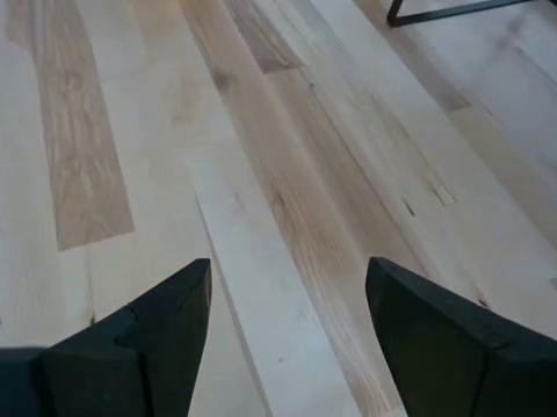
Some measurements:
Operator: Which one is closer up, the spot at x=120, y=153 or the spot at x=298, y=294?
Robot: spot at x=298, y=294
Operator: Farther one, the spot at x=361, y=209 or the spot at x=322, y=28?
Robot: spot at x=322, y=28
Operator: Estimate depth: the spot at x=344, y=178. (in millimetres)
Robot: 275
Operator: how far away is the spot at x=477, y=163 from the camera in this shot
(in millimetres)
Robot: 299
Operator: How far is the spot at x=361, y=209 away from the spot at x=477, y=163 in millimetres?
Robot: 108
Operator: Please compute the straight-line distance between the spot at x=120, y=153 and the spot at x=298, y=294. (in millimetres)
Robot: 158
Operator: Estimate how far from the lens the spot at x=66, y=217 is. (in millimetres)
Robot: 231
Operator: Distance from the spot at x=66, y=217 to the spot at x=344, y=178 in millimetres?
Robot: 189
